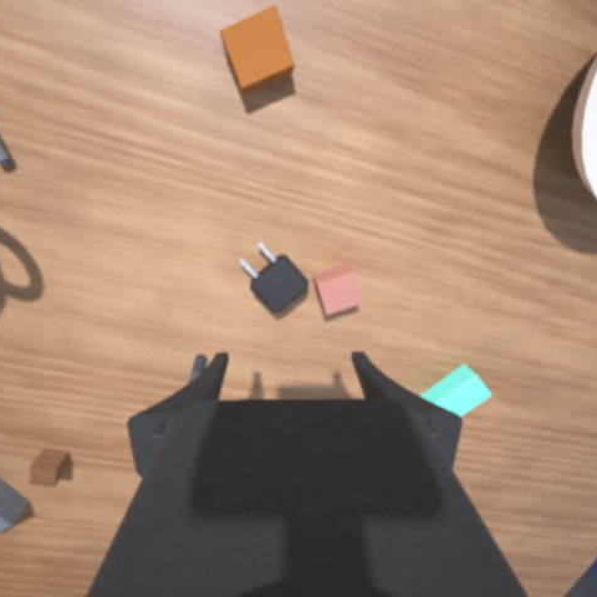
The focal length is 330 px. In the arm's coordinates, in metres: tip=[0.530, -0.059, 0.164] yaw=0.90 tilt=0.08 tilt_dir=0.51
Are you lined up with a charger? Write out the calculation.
Charger: pixel (276, 281)
Spot straight below the gripper: (279, 295)
Error right in the image ≈ -0.002 m
Error up in the image ≈ 0.011 m
Image right, in the arm's axes = (cos(yaw), sin(yaw)) = (cos(0.90), sin(0.90)) = (0.622, 0.783)
Image up, in the arm's axes = (-sin(yaw), cos(yaw)) = (-0.783, 0.622)
Move = error right × image right + error up × image up = -0.002 × (0.622, 0.783) + 0.011 × (-0.783, 0.622) = (-0.010, 0.005) m
Target = tip + move = (0.530, -0.059) + (-0.010, 0.005) = (0.520, -0.054) m
Length of the move = √((-0.010)² + 0.005²) = 0.011 m
Lined up (within 0.02 m)? 0.011 < 0.02, so yes
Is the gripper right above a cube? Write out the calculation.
Cube: pixel (49, 467)
Spot straight below the gripper: (279, 295)
Error right in the image ≈ -0.211 m
Error up in the image ≈ -0.161 m
Image right, in the arm's axes = (cos(yaw), sin(yaw)) = (cos(0.90), sin(0.90)) = (0.622, 0.783)
Image up, in the arm's axes = (-sin(yaw), cos(yaw)) = (-0.783, 0.622)
Move = error right × image right + error up × image up = -0.211 × (0.622, 0.783) + (-0.161) × (-0.783, 0.622) = (-0.005, -0.265) m
Target = tip + move = (0.530, -0.059) + (-0.005, -0.265) = (0.525, -0.324) m
Length of the move = √((-0.005)² + (-0.265)²) = 0.265 m
Lined up (within 0.02 m)? 0.265 ≥ 0.02, so no
